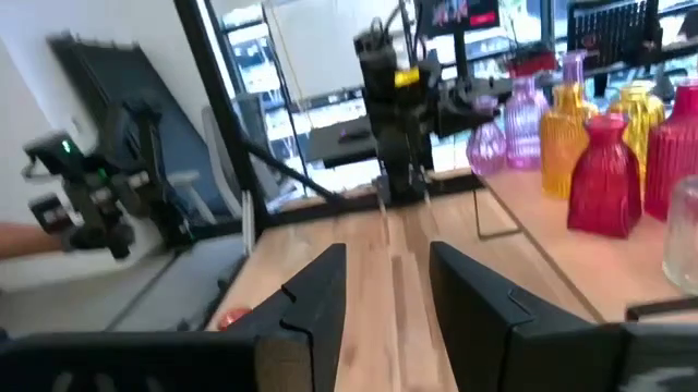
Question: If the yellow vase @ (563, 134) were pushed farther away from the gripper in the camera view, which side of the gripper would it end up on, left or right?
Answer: right

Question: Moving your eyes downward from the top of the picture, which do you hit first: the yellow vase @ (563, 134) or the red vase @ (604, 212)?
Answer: the yellow vase

